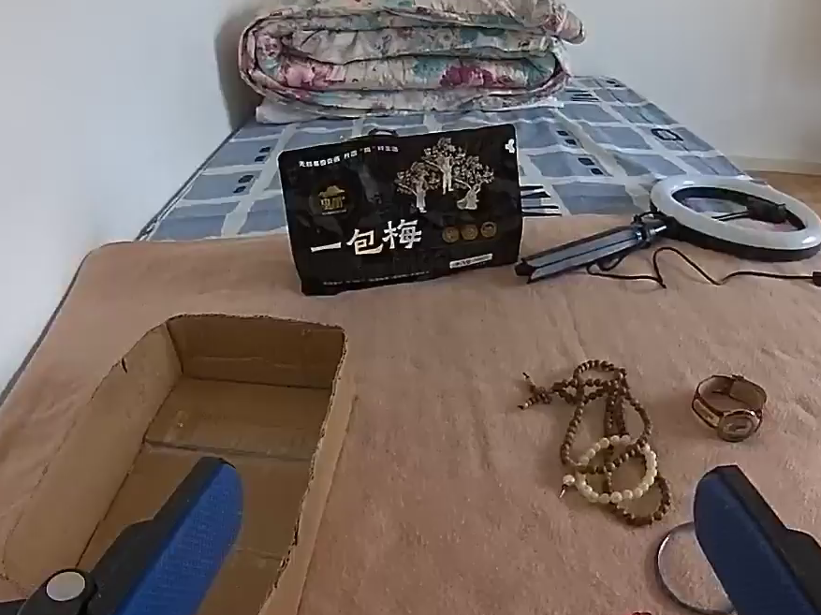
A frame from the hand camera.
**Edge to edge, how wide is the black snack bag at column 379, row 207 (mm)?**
That'd be about 149mm.

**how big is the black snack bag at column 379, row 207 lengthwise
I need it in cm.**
That's around 23cm.

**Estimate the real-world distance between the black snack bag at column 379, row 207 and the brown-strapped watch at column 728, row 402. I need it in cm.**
Around 37cm, point to point.

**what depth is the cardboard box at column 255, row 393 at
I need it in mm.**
Its depth is about 439mm.

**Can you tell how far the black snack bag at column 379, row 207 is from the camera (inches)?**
22in, roughly.

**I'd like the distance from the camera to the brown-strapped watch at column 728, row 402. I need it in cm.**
Roughly 43cm.

